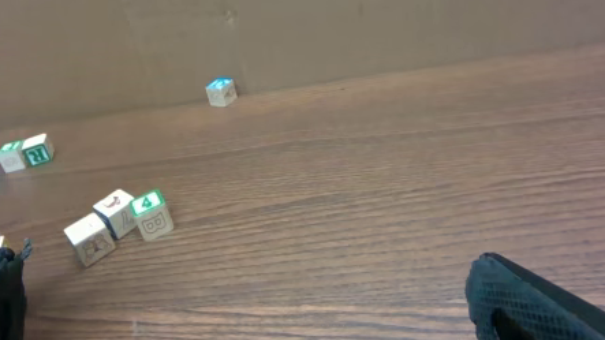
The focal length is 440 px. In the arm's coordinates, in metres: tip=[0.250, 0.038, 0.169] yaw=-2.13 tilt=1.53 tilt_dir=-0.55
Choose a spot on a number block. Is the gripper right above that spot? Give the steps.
Number block: pixel (149, 209)
Spot straight below the gripper: below the image
Offset right in the image ≈ -0.135 m
Offset up in the image ≈ 0.244 m
Image right, in the arm's axes = (cos(yaw), sin(yaw)) = (cos(-2.13), sin(-2.13)) = (-0.531, -0.848)
Image up, in the arm's axes = (-sin(yaw), cos(yaw)) = (0.848, -0.531)
Move = offset right × image right + offset up × image up = -0.135 × (-0.531, -0.848) + 0.244 × (0.848, -0.531) = (0.279, -0.015) m
Goal = tip + move = (0.250, 0.038) + (0.279, -0.015) = (0.529, 0.023) m
Length of the move = √(0.279² + (-0.015)²) = 0.279 m
Lined up (within 0.02 m)? 0.279 ≥ 0.02, so no
